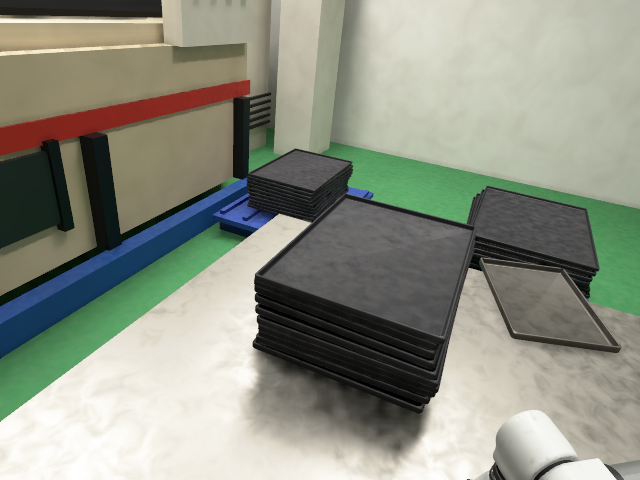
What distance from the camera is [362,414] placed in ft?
3.351

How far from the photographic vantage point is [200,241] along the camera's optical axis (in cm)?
326.9

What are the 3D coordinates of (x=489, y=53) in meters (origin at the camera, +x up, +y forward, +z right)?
(2.021, 4.781, 1.837)

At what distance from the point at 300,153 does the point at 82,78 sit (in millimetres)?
1891

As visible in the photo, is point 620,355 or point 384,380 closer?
point 384,380

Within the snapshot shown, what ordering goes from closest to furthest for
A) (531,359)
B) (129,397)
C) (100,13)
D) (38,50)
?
(129,397) < (531,359) < (38,50) < (100,13)

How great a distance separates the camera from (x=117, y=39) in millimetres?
2581

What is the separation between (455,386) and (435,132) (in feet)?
15.286

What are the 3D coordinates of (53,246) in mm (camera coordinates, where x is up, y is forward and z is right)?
(-36, 2447, -1478)

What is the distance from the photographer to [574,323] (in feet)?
4.636

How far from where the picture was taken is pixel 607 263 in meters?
3.598

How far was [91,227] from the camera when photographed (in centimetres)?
265.5

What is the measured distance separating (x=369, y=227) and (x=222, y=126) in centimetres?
258.5

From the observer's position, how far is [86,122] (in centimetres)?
240.3

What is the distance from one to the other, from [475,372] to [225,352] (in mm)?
665

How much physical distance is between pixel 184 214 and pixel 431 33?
11.541 feet

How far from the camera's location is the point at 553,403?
1.109 meters

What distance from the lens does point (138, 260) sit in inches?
111.03

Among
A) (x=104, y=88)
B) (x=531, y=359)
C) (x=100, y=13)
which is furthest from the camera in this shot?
(x=100, y=13)

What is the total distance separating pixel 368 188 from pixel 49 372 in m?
3.259

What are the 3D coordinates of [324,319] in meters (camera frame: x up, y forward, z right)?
(-0.193, 1.072, 0.011)

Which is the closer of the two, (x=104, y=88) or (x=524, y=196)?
(x=104, y=88)

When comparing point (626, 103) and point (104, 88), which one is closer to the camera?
point (104, 88)
